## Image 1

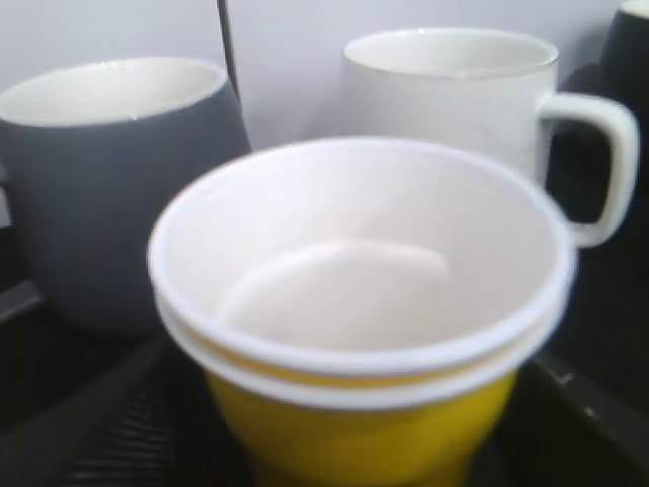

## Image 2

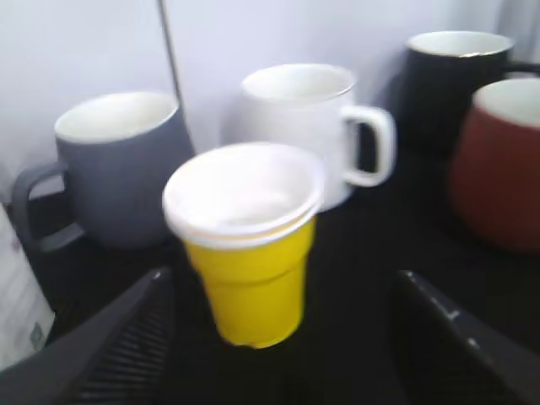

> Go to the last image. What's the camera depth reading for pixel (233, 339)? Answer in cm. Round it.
25
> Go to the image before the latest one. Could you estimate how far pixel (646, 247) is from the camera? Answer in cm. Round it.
21
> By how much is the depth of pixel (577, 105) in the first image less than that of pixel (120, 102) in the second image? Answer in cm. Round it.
21
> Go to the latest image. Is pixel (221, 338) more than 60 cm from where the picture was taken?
no
